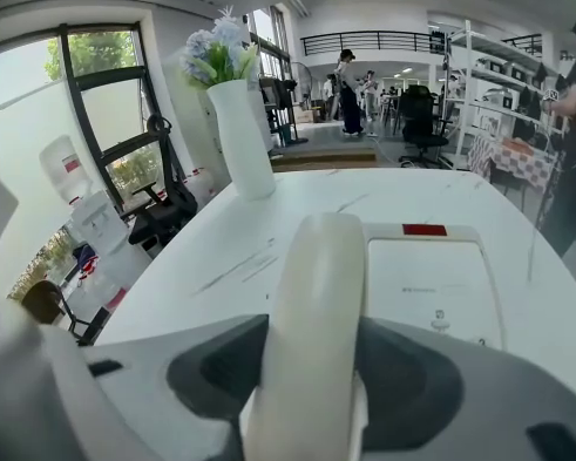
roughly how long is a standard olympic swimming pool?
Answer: an olympic swimming pool is 50 meters long.
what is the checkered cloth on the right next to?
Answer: it's next to the white metal shelving unit.
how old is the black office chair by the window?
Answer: can't tell from a photo
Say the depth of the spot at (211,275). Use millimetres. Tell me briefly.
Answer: Somewhere near 242 mm.
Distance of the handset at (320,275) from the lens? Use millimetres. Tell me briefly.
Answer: 109 mm or so.
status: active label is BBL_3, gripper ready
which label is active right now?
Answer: BBL_3
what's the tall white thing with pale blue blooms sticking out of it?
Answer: it's a vase holding flowers.
